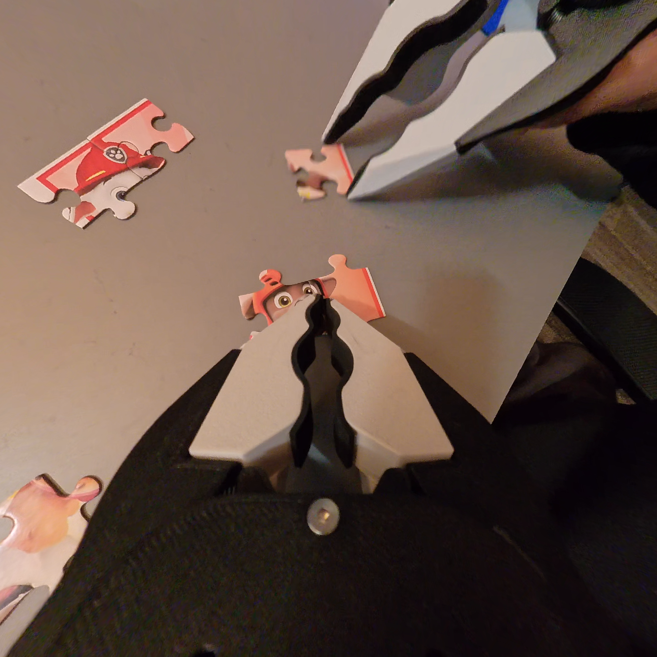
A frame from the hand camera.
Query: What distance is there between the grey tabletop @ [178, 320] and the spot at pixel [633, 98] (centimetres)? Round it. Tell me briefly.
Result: Somewhere around 24 centimeters.
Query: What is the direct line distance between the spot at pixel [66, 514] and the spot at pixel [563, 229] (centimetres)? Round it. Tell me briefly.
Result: Estimated: 35 centimeters.
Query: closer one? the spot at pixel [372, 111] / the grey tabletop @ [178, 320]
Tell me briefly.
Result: Going with the grey tabletop @ [178, 320].
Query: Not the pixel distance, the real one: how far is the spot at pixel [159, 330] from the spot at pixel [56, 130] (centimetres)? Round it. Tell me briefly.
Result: Close to 12 centimeters.
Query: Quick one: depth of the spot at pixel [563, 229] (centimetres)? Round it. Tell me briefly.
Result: 22 centimeters.
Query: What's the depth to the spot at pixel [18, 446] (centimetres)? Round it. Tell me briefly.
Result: Depth: 11 centimeters.
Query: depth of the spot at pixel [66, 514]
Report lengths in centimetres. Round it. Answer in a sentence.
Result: That's 11 centimeters.
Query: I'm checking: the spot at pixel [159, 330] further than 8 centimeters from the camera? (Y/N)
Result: Y
